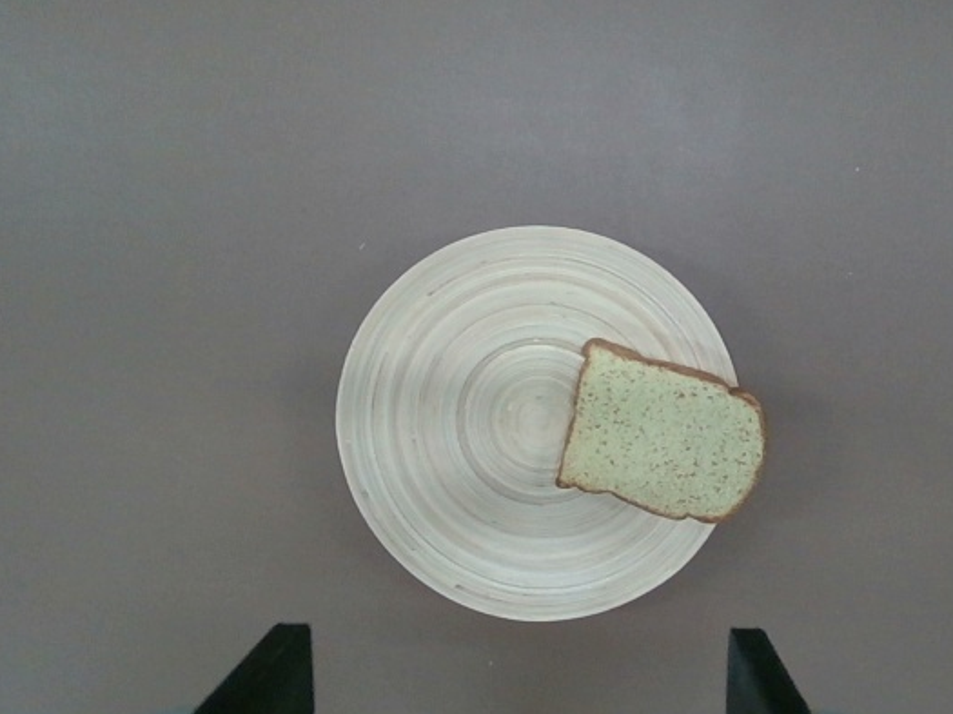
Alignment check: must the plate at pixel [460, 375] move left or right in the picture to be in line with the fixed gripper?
right
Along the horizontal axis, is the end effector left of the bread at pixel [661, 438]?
yes
